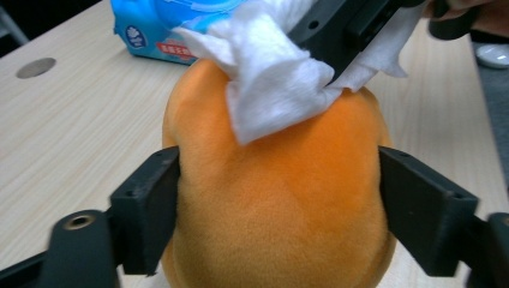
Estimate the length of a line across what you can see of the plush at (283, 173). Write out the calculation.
Physical span ≈ 6.4 cm
Edges: (181, 173), (379, 173)
Span in the image = 379 − 181 = 198 px
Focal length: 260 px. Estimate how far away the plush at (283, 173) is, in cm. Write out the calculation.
Distance from the camera = focal length × physical span / span in the image = 260 × 6.4 / 198 = 8.4 cm
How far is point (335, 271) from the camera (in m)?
0.077
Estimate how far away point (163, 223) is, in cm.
7.2
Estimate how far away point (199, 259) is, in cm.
7.8
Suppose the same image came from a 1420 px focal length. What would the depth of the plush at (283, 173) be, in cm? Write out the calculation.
Distance from the camera = focal length × physical span / span in the image = 1420 × 6.4 / 198 = 45.9 cm
